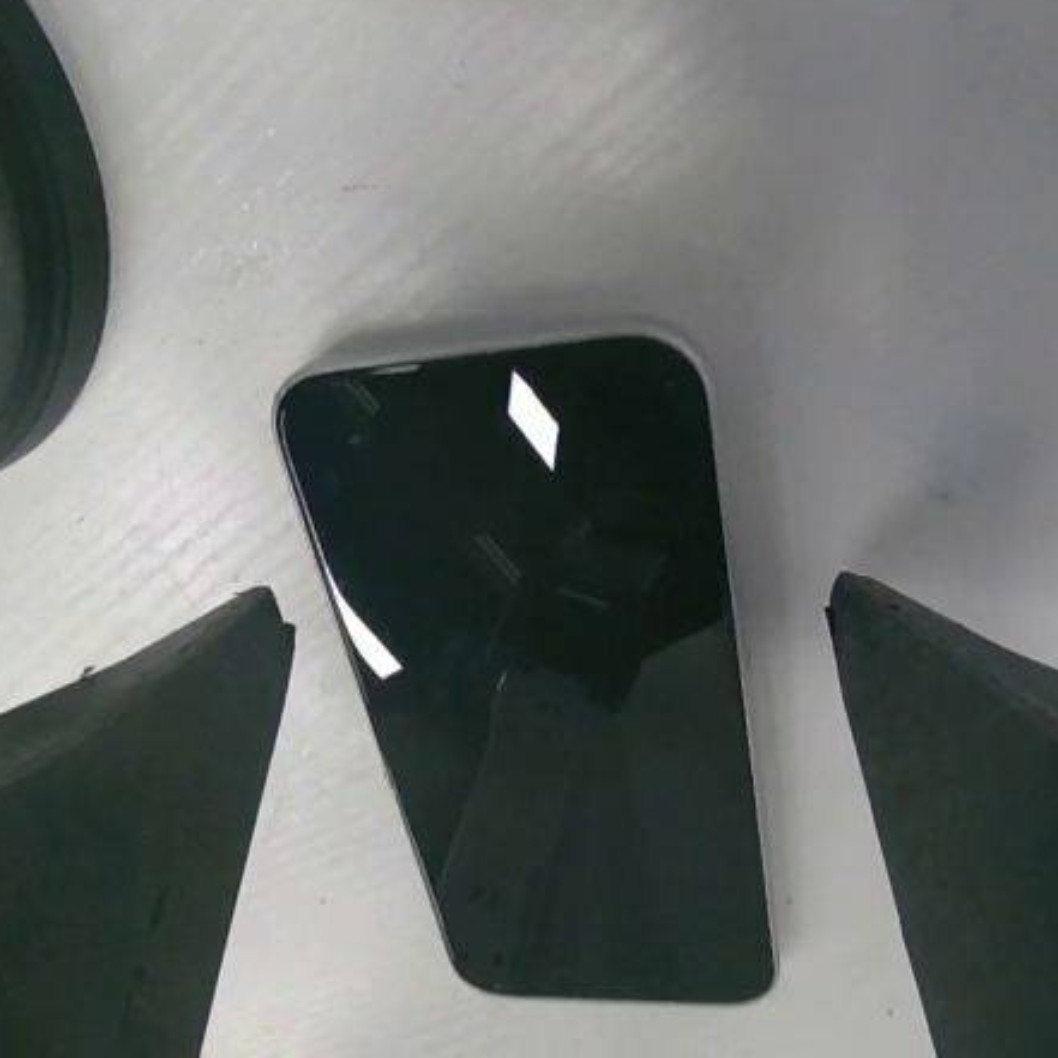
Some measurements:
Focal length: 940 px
[request] Is the phone small enough across to fit a 20 centimetres opening? Reply YES or NO.
[reply] YES
[request] what is distance of the phone to the camera
Measure in centimetres. No need to be exact. Spell it out.
[reply] fifteen centimetres
